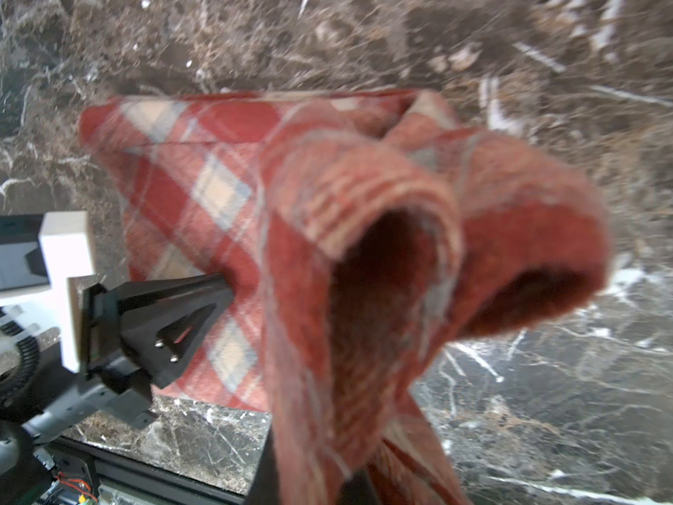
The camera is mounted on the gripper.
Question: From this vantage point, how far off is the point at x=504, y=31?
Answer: 17.3 cm

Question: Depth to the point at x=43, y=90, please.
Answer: 25.1 cm

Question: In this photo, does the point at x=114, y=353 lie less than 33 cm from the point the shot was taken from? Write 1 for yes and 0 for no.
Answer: 1

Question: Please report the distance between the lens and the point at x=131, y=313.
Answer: 19.2 cm

